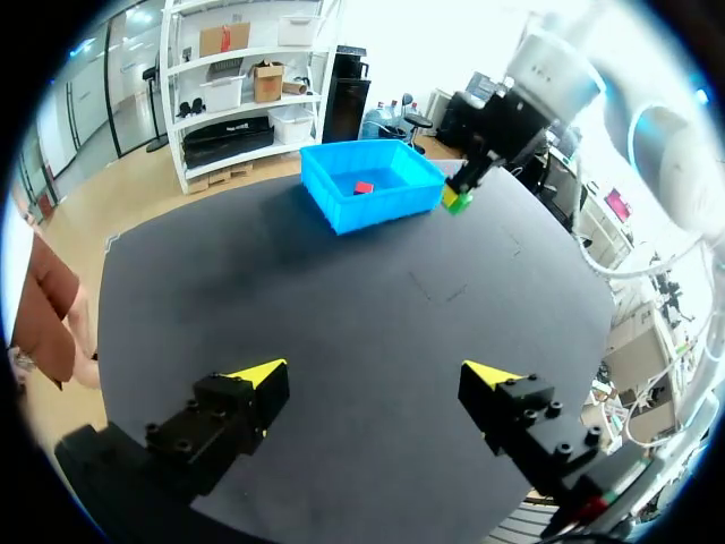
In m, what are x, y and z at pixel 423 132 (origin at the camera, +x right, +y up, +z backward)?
(0.606, 1.774, -2.482)

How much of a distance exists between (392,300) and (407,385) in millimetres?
111

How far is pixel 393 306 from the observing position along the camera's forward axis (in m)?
0.305

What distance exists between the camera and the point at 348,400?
0.745 ft

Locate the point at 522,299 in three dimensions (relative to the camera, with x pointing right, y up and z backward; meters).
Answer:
(0.267, -0.040, -0.366)

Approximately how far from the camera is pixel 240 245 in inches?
12.04

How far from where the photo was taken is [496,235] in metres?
0.455

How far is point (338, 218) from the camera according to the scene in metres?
0.326

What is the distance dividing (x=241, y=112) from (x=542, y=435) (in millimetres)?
2170

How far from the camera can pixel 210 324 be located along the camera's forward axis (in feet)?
0.767

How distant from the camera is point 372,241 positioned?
1.183 feet

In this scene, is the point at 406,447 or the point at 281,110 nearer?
the point at 406,447

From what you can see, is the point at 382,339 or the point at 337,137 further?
the point at 337,137

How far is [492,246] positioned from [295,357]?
0.398m

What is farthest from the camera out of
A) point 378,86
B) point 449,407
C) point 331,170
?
point 378,86

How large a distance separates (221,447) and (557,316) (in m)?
0.522

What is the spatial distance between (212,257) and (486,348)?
1.338 ft

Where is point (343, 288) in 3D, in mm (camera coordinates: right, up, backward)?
(-38, -14, -304)

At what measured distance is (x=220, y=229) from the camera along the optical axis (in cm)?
31.4

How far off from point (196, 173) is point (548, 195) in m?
2.651

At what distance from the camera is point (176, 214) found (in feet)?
1.013

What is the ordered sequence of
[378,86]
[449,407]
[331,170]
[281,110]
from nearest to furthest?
[449,407], [331,170], [281,110], [378,86]

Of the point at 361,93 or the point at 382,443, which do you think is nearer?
the point at 382,443
